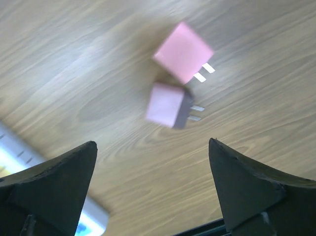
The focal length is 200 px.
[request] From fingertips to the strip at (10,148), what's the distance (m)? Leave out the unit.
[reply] 0.187
